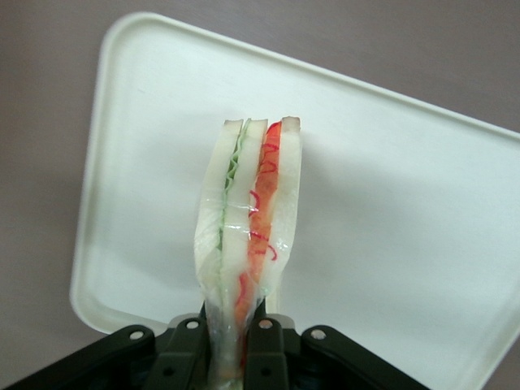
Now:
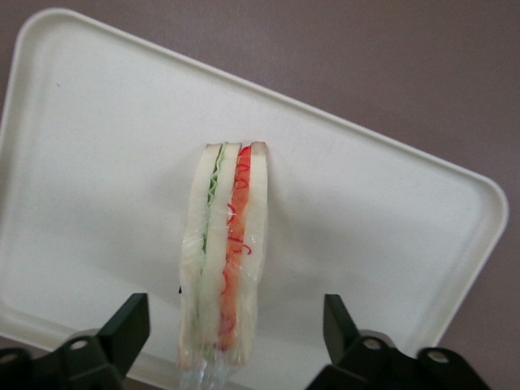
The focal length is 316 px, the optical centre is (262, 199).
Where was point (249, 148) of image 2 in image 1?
moved
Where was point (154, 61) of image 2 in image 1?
[238, 58]
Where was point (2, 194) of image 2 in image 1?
[94, 202]
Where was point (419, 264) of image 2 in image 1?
[509, 247]
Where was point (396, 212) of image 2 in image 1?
[487, 197]
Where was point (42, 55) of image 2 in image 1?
[125, 62]
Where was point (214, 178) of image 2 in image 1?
moved
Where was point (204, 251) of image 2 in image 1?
moved
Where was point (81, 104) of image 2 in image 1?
[165, 108]
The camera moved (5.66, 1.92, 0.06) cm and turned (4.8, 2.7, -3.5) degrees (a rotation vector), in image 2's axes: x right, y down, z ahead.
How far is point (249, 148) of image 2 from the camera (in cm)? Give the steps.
Same point in image 1: it moved, so can't triangulate
Depth by eye: about 23.0 cm
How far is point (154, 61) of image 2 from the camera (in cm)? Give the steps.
Same point in image 1: (238, 58)
Lens distortion: small
With the camera's turn undone = (238, 58) rotated by (-4.8, -2.7, 3.5) degrees = (232, 87)
Disparity in x = 232 - 154 = 78 px
Pixels from centre = 232 - 262 = -30 px
Depth = (focal length * move right - pixels from centre * move ahead) / disparity = (316 * 5.66 - (-30) * 0.06) / 78 = (1788.56 - (-1.8)) / 78 = 1790.36 / 78 = 23.0 cm
